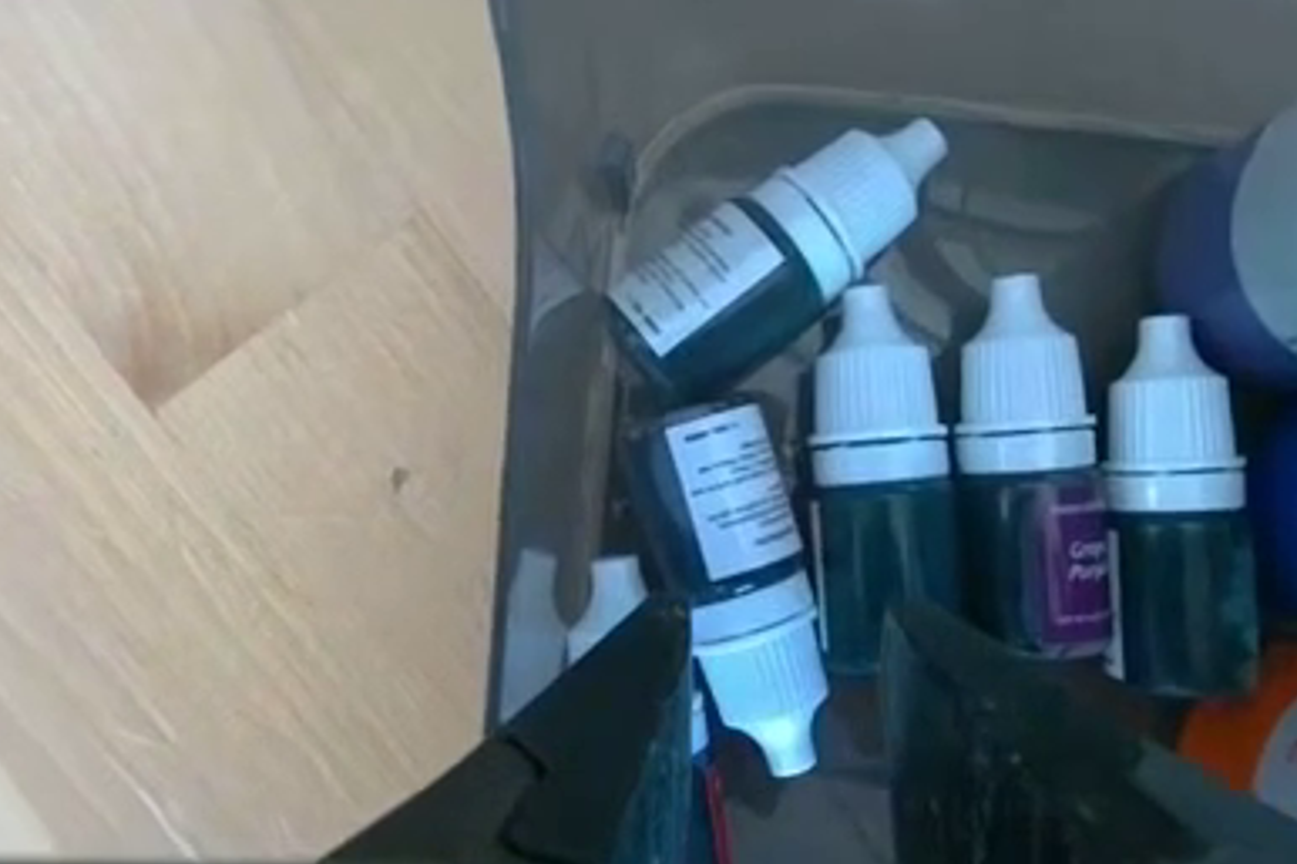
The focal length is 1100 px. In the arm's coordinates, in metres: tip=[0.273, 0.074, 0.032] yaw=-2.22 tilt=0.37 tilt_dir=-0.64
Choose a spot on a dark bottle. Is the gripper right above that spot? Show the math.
Dark bottle: pixel (727, 297)
Where the gripper would land: (776, 629)
Offset right in the picture: about -0.006 m
Offset up in the picture: about 0.041 m
Picture right, in the arm's axes = (cos(yaw), sin(yaw)) = (cos(-2.22), sin(-2.22)) = (-0.605, -0.797)
Picture up, in the arm's axes = (-sin(yaw), cos(yaw)) = (0.797, -0.605)
Move = offset right * picture right + offset up * picture up = -0.006 * (-0.605, -0.797) + 0.041 * (0.797, -0.605) = (0.036, -0.020) m
Target = tip + move = (0.273, 0.074) + (0.036, -0.020) = (0.309, 0.054) m
Length of the move = sqrt(0.036^2 + (-0.020)^2) = 0.041 m
Lined up (within 0.02 m)? 0.041 >= 0.02, so no
